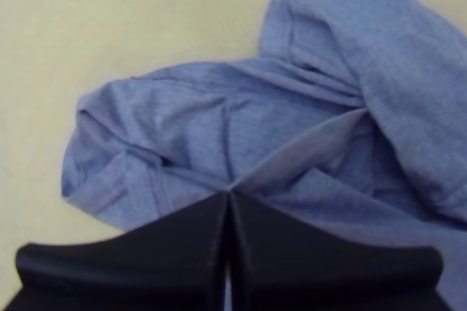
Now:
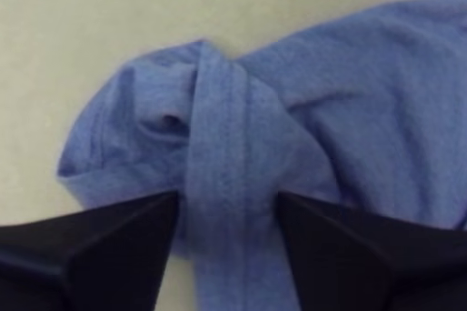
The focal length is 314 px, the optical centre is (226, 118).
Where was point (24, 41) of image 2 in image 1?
[132, 63]
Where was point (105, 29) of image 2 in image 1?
[195, 58]
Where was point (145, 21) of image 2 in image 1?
[225, 53]
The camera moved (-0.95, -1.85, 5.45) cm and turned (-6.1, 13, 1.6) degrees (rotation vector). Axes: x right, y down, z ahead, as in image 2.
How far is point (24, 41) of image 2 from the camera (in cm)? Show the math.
In image 1: (132, 63)
Lens distortion: too large to triangulate
Depth by eye ≈ 14.3 cm
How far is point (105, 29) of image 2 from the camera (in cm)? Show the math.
In image 1: (195, 58)
Lens distortion: too large to triangulate
Depth by eye ≈ 15.0 cm
